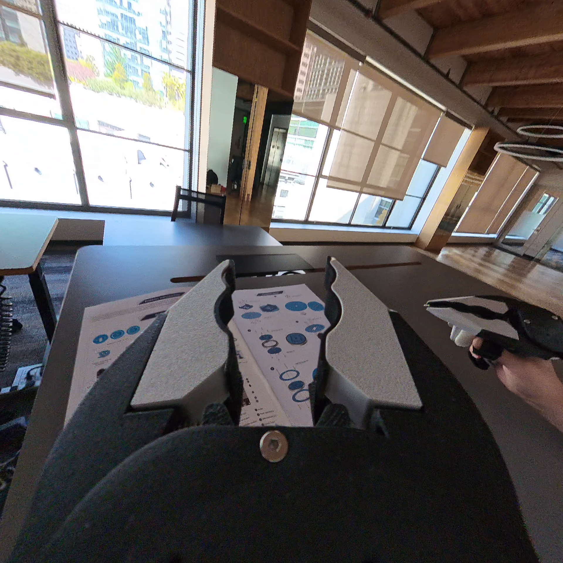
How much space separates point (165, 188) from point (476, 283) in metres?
3.47

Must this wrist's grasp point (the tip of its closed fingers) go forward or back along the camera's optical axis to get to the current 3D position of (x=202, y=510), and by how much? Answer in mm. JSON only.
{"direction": "back", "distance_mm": 111}

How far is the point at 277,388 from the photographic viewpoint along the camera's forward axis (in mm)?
302

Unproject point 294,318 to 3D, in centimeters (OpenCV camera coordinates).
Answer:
(2.4, 6.9, 44.2)

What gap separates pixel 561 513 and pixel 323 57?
424.8 cm

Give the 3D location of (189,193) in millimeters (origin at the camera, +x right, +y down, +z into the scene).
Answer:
(-811, -773, 2078)

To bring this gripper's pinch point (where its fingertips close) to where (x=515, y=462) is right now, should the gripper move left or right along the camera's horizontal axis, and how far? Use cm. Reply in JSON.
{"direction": "right", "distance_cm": 28.4}

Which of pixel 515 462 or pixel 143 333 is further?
pixel 515 462

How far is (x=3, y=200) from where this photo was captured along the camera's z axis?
243.2 centimetres

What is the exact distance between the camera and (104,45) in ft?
7.47

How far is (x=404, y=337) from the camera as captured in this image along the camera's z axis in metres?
0.08

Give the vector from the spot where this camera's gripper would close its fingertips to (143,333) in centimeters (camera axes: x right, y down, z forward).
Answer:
(-4.8, 3.3, -7.0)

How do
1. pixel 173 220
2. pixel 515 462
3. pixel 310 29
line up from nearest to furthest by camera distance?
pixel 515 462 < pixel 173 220 < pixel 310 29

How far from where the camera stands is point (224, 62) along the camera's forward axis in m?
2.51

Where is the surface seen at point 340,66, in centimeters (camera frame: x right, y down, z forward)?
(80.4, -293.9, 323.2)

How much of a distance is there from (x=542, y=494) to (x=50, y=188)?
389.6cm

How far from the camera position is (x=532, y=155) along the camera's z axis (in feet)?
10.28

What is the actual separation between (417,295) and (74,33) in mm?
3556

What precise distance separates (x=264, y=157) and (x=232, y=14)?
1.20 meters

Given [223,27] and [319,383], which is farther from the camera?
[223,27]

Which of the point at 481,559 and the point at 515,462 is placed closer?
the point at 481,559

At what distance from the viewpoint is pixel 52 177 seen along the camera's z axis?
8.423 feet

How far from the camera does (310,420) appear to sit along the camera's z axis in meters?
0.28

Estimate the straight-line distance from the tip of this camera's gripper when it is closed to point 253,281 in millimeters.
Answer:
378

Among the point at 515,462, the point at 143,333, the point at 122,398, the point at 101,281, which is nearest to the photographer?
the point at 122,398

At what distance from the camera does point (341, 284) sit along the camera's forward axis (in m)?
0.11

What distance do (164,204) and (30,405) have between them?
8.736 feet
